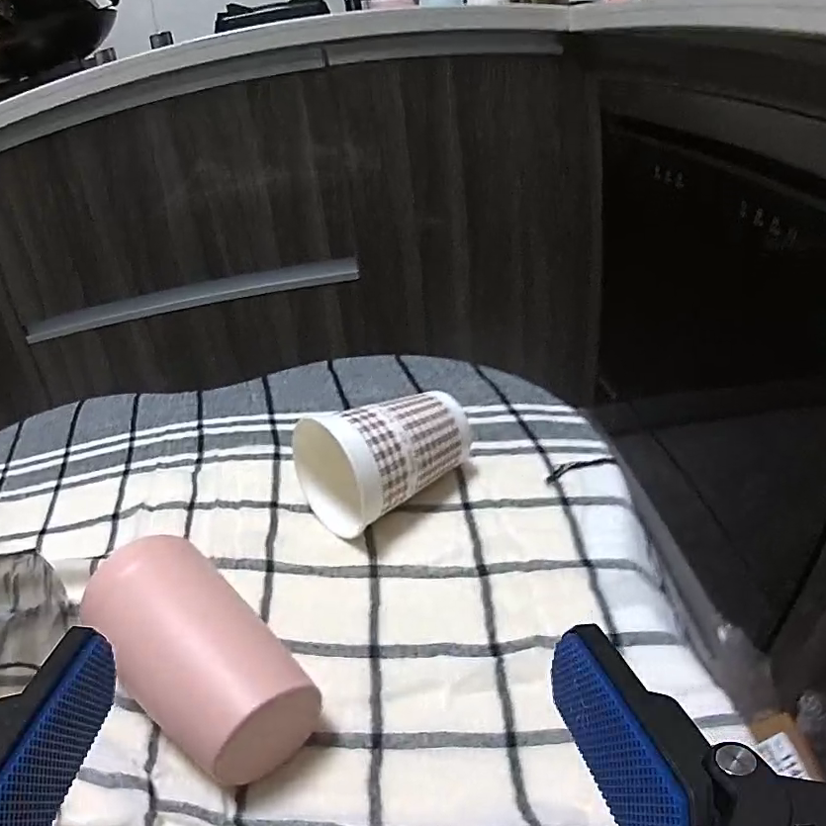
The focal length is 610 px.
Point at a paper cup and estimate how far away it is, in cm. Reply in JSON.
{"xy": [384, 461], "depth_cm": 33.0}
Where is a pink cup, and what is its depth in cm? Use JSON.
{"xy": [201, 669], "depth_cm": 22.8}
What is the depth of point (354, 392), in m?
0.490
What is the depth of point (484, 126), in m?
0.792
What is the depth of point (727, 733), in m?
0.215
